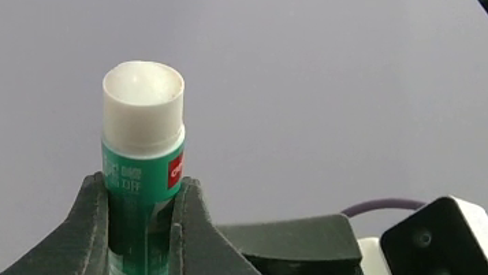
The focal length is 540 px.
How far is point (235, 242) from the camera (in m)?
0.201
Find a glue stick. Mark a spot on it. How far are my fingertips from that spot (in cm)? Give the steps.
Where the fingertips would meet: at (148, 191), depth ≈ 14.9 cm
Glue stick: at (142, 115), depth ≈ 11.4 cm
Ahead = object depth − fingertip depth = 11.4 − 14.9 = -3.5 cm
Right of the fingertips ≈ 0.0 cm
Down from the fingertips ≈ -2.0 cm
Distance = √(ahead² + right² + down²) = √((-3.5)² + 0.0² + (-2.0)²) = 4.0 cm
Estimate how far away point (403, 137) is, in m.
0.754
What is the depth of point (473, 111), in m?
0.754
